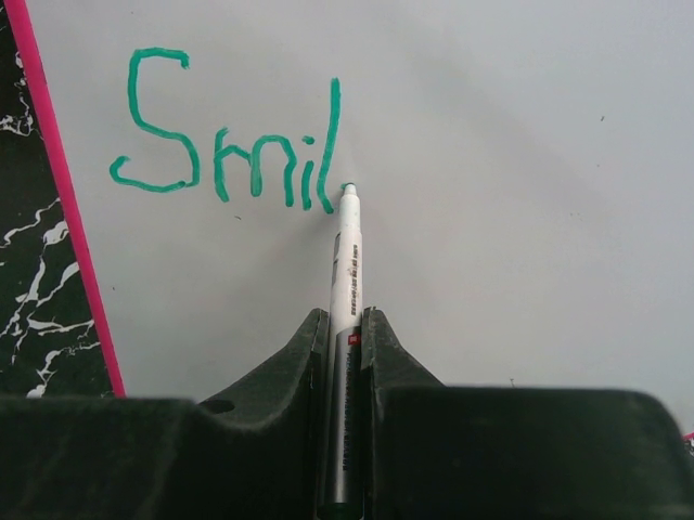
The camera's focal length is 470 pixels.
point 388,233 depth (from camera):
21 cm
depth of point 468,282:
23 cm
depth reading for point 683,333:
27 cm
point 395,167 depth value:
19 cm
